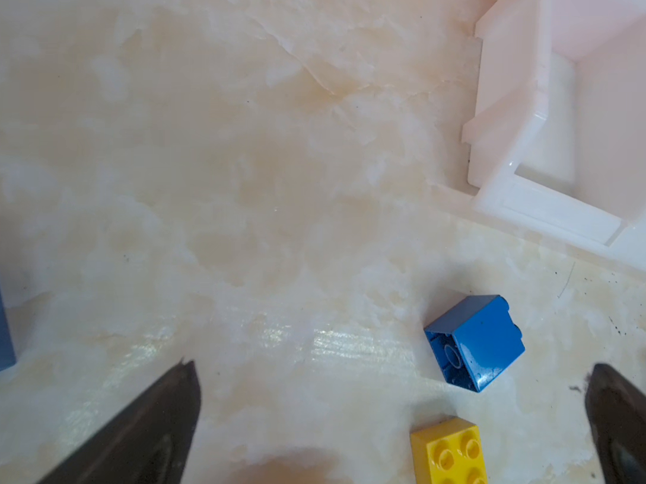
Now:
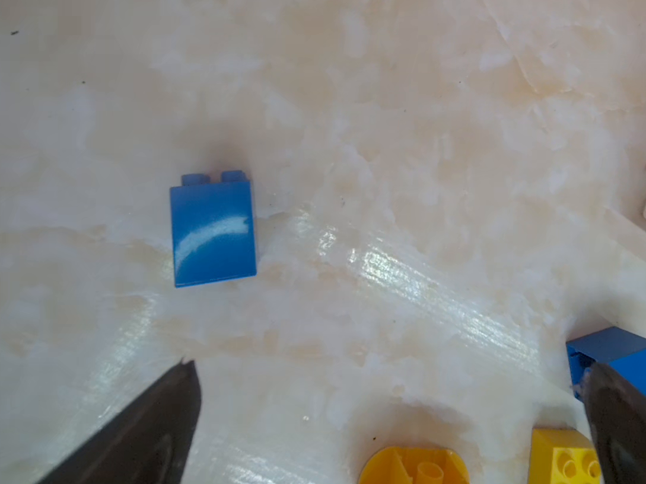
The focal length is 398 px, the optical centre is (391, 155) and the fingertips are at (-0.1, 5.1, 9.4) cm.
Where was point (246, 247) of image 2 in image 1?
out of view
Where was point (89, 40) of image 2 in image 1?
out of view
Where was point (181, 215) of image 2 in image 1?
out of view
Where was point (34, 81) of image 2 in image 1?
out of view
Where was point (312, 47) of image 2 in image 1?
[57, 101]
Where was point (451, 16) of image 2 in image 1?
[224, 41]
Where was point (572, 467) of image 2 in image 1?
[449, 456]
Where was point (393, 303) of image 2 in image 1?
[213, 353]
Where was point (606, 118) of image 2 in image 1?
[410, 102]
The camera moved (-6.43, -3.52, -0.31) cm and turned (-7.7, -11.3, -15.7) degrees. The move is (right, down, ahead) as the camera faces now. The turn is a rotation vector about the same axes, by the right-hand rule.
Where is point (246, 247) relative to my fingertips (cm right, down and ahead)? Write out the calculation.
In image 1: out of view, so can't triangulate
Estimated depth ≈ 17.1 cm
Right of the camera ≈ -6.3 cm
Down from the camera ≈ 3.7 cm
Offset = (right, down, depth) - fingertips = (-6.3, 3.7, 17.1) - (-0.1, 5.1, 9.4) = (-6.2, -1.4, 7.7) cm
Between the fingers? no
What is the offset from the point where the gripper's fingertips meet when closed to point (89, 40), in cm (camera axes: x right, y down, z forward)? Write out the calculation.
In image 1: out of view, so can't triangulate
Estimated depth ≈ 18.9 cm
Right of the camera ≈ -14.4 cm
Down from the camera ≈ -5.1 cm
Offset = (right, down, depth) - fingertips = (-14.4, -5.1, 18.9) - (-0.1, 5.1, 9.4) = (-14.3, -10.2, 9.5) cm
Between the fingers? no
